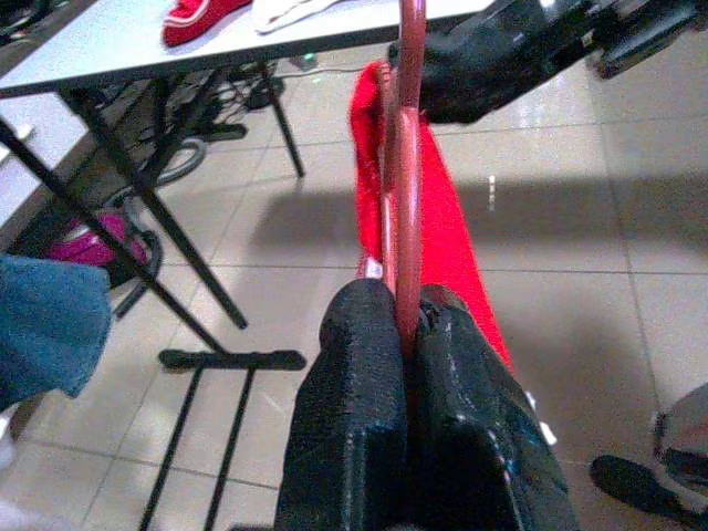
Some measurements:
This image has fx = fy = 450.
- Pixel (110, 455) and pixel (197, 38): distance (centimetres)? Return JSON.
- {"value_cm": 94.1}
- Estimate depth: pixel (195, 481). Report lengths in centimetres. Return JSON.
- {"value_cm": 94.9}
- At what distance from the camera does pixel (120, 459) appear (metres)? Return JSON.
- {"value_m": 1.020}
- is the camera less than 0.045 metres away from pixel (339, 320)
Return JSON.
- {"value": false}
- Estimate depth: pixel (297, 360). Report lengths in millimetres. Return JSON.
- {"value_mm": 1036}
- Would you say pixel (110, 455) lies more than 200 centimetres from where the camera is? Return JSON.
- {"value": false}
